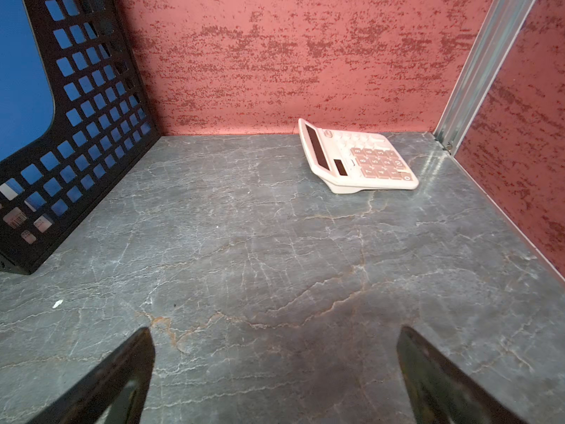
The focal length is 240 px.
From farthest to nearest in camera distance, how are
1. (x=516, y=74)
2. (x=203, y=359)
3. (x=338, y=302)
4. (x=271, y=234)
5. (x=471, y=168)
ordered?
1. (x=471, y=168)
2. (x=516, y=74)
3. (x=271, y=234)
4. (x=338, y=302)
5. (x=203, y=359)

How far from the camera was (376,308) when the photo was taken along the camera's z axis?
0.673ft

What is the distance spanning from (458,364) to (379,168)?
200 mm

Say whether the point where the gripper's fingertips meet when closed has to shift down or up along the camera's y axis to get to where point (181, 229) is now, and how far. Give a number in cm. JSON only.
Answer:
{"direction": "up", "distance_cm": 3.2}

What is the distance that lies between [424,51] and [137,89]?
430 mm

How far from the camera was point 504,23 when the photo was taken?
0.323 metres

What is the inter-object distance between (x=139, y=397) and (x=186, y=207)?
0.223 metres

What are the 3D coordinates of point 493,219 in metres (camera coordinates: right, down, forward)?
(0.237, 0.008, 0.273)

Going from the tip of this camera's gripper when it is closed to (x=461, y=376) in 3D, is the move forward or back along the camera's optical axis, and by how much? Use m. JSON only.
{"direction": "back", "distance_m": 0.023}

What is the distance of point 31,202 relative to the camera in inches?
8.63

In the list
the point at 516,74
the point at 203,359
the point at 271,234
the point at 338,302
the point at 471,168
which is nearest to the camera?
the point at 203,359

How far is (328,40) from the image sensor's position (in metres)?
0.344

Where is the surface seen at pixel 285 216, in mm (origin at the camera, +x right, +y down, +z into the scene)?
(4, 4, 277)

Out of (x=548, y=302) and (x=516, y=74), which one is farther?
(x=516, y=74)

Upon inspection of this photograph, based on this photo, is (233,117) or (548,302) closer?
(548,302)

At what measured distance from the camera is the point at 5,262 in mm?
209

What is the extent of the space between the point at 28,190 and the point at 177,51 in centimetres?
25.5

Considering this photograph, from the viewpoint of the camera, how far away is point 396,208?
285 millimetres

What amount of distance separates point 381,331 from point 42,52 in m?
0.383

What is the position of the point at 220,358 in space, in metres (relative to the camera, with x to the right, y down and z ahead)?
(-0.047, 0.102, 0.178)

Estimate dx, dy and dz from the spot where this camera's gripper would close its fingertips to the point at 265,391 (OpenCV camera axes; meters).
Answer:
(-0.010, 0.066, 0.069)

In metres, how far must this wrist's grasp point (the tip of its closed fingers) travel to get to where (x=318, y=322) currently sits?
0.111

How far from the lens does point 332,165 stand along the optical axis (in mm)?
294

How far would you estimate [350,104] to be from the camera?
40.6 cm

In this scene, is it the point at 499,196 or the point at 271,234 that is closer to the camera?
the point at 271,234

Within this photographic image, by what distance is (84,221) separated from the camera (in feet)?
0.886

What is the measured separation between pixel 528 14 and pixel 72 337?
0.596m
